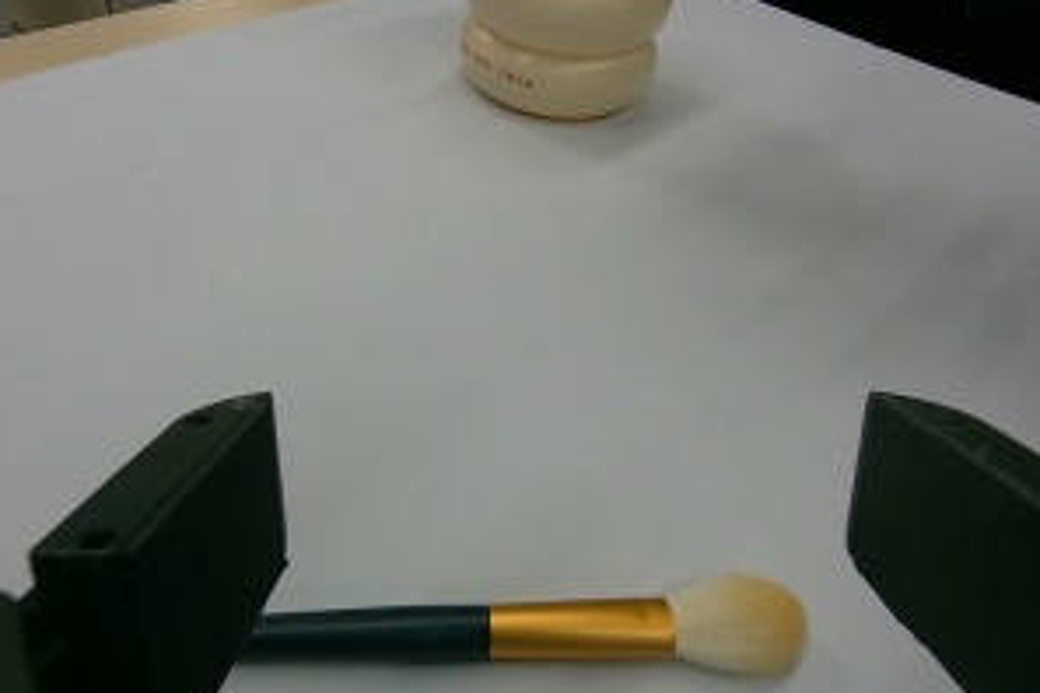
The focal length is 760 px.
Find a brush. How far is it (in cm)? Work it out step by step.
Pixel: (726, 624)
Endpoints: (307, 612), (804, 626)
Apparent size = √((804 − 307)² + (626 − 612)²) = 497 px
Real size ≈ 12.3 cm
Distance = focal length × real size ÷ apparent size = 760 × 12.3 ÷ 497 = 18.8 cm
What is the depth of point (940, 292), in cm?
32.0
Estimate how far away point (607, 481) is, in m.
0.23
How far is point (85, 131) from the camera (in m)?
0.34
